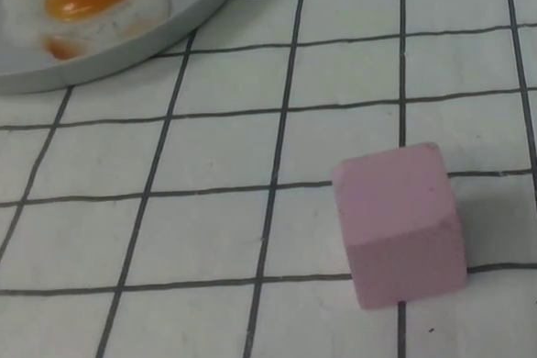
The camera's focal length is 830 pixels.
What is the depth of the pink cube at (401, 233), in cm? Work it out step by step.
Physical size ~ 4.7 cm
Endpoints: (383, 152), (417, 298)
Apparent size = sqrt((417 - 383)**2 + (298 - 152)**2) = 150 px
Depth = focal length * physical size / apparent size = 830 * 4.7 / 150 = 26.0 cm
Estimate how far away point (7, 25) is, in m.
0.384
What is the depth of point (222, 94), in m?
0.344
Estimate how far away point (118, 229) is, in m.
0.300
